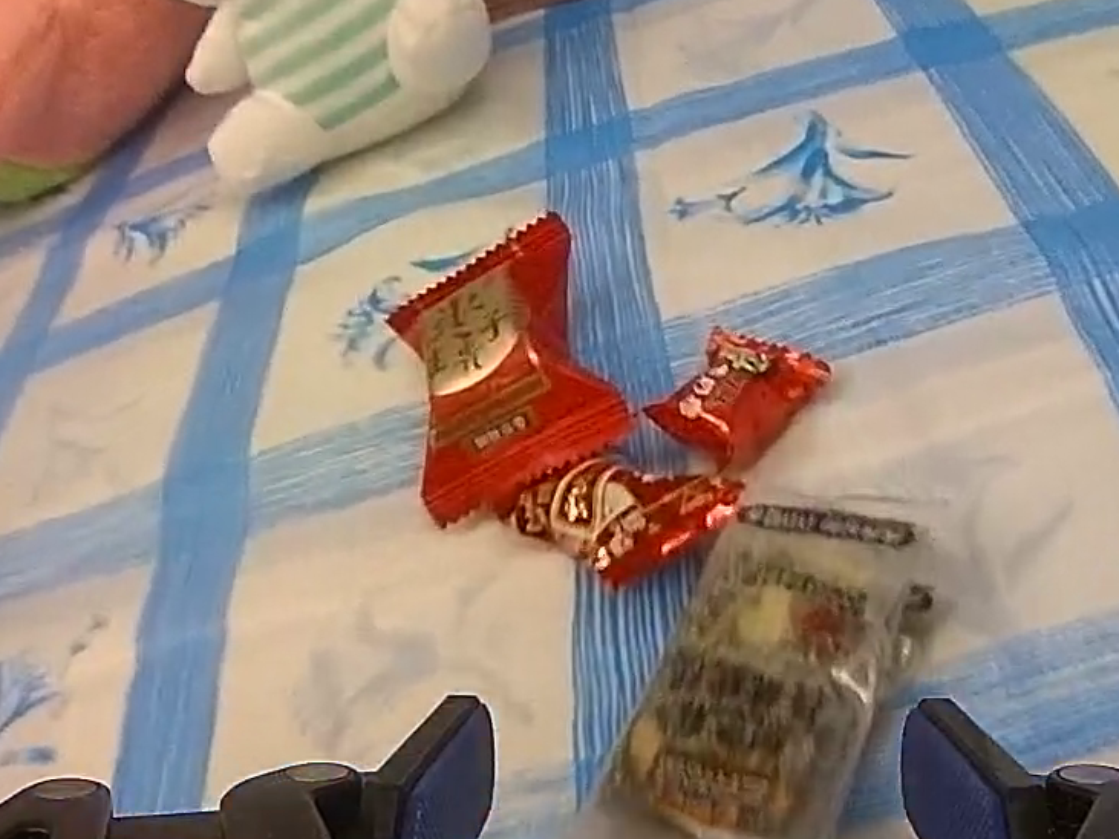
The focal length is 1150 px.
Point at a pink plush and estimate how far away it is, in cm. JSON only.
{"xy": [55, 49], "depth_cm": 42.9}
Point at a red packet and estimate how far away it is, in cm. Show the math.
Position in the image: (753, 388)
Opposite edges: (704, 363), (784, 429)
Size in the image = √((784 − 704)² + (429 − 363)²) = 104 px
True size ≈ 2.4 cm
Distance = focal length × true size ÷ size in the image = 1150 × 2.4 ÷ 104 = 26.5 cm
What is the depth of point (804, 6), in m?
0.39
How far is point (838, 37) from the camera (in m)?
0.36
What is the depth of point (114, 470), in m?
0.31
